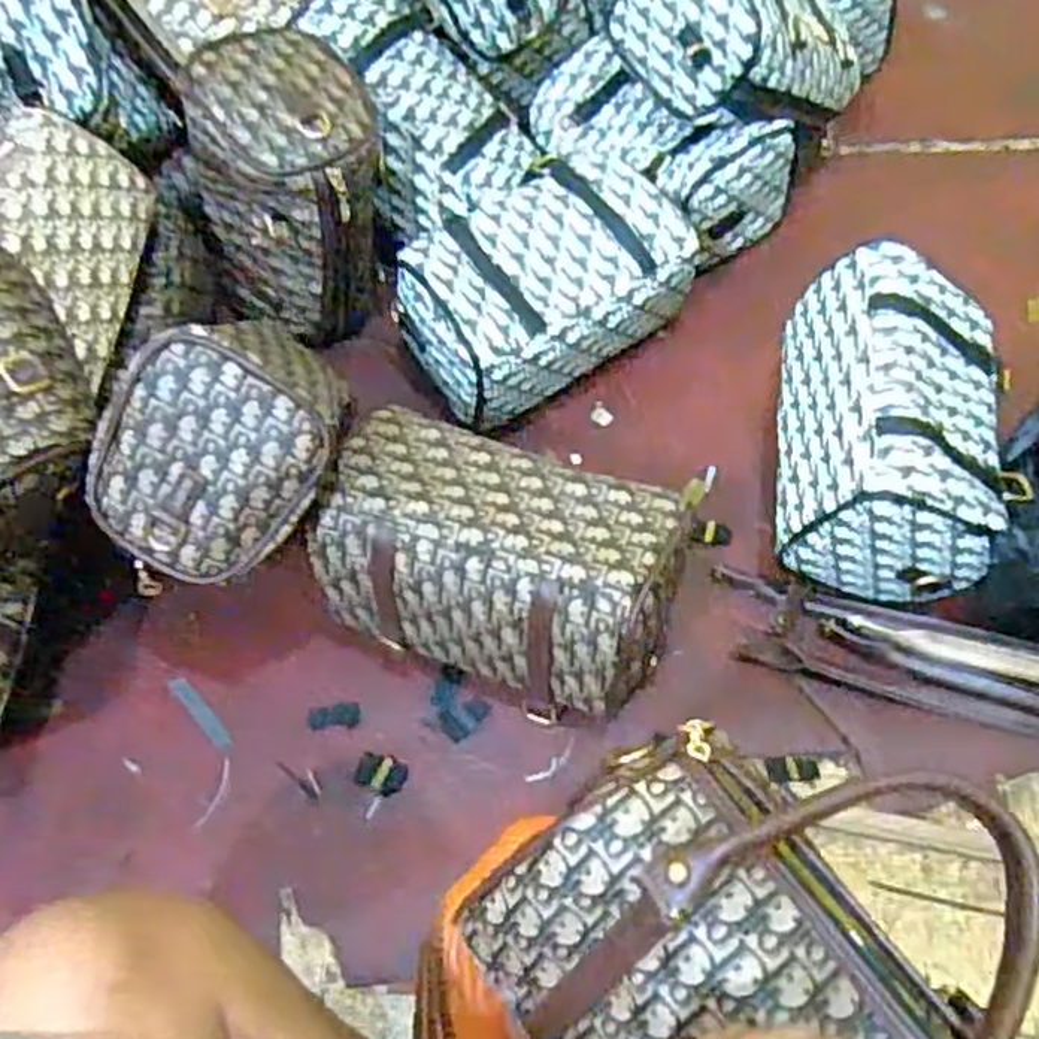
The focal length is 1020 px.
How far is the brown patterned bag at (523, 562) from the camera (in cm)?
65.7
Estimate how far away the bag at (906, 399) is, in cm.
70.9
